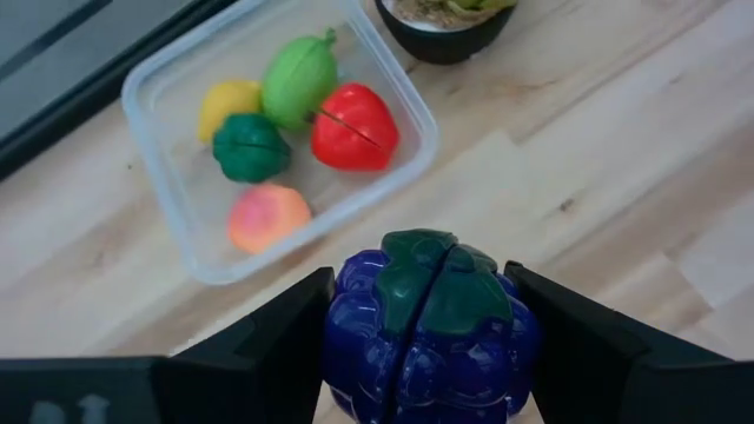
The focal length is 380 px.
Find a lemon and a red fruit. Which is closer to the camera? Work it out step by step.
Lemon: pixel (233, 95), depth: about 27.6 cm
Red fruit: pixel (355, 137), depth: about 24.1 cm
Comparison: 24.1 < 27.6
Closer: red fruit
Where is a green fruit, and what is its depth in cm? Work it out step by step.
Location: (250, 147)
Opposite edges: (231, 115), (267, 178)
Size in the image = sqrt((267 - 231)^2 + (178 - 115)^2) = 73 px
Real size: about 4.7 cm
Depth = focal length * real size / size in the image = 380 * 4.7 / 73 = 24.5 cm
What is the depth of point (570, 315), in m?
0.07
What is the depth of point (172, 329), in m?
0.29
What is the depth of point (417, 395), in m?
0.07
